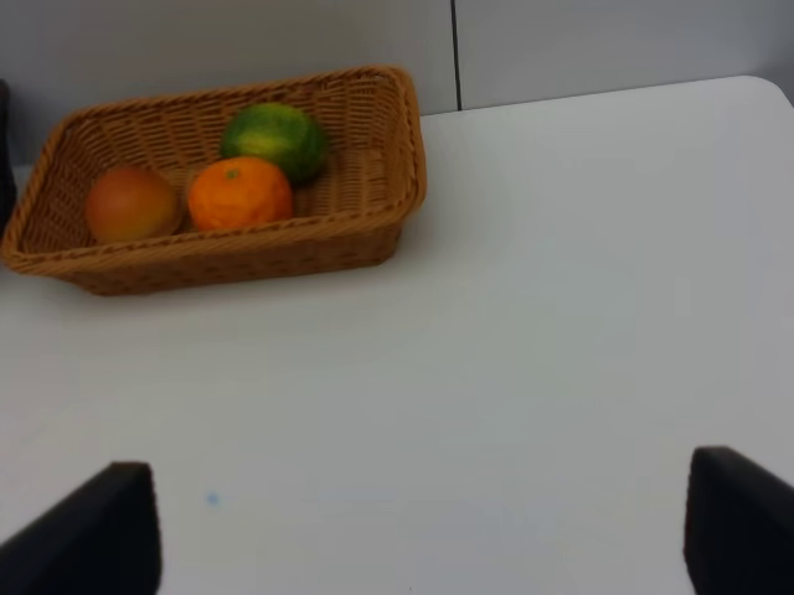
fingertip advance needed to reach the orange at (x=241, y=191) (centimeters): 41
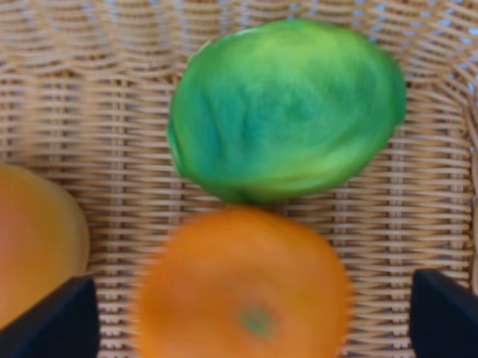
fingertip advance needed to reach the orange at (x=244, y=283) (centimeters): 2
